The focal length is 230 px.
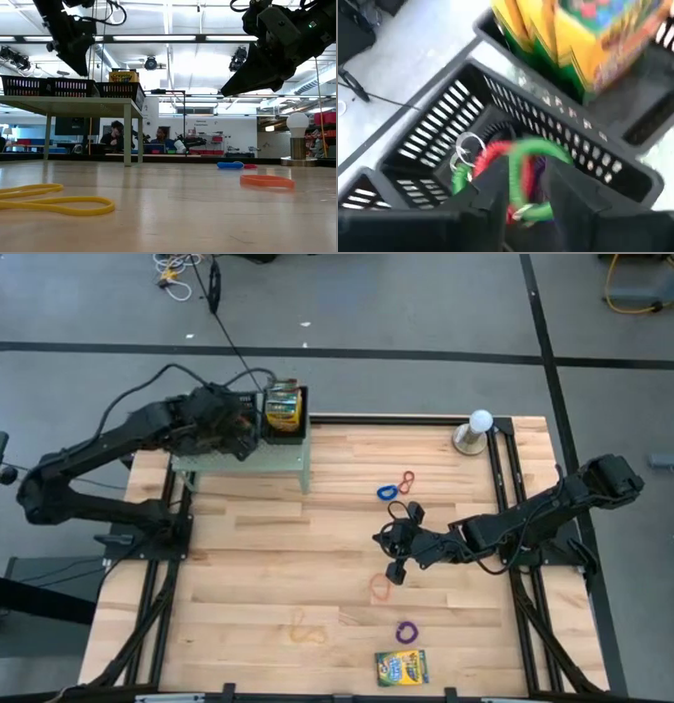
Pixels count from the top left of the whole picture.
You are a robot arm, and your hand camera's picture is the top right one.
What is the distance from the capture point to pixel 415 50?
177.9cm

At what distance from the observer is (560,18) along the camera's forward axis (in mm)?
116

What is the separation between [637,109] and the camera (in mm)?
183

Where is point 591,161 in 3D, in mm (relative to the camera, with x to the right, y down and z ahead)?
(58, 24, 154)

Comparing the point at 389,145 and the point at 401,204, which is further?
the point at 389,145

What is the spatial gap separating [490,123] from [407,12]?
2.193 metres

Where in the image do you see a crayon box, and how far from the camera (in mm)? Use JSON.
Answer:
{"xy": [589, 35], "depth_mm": 109}

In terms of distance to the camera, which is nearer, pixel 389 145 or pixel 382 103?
pixel 389 145

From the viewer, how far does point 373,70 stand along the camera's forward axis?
6.061ft

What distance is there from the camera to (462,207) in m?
0.060

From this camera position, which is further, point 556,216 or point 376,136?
point 376,136

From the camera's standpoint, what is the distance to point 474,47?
1595 millimetres

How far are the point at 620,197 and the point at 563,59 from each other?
0.101m

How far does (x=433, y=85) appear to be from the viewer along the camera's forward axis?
1.589 meters

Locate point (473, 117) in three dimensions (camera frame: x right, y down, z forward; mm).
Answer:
(-30, -8, 210)

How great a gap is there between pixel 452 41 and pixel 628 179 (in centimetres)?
174.8

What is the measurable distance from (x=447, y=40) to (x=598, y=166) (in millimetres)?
1769

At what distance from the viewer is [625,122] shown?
183mm
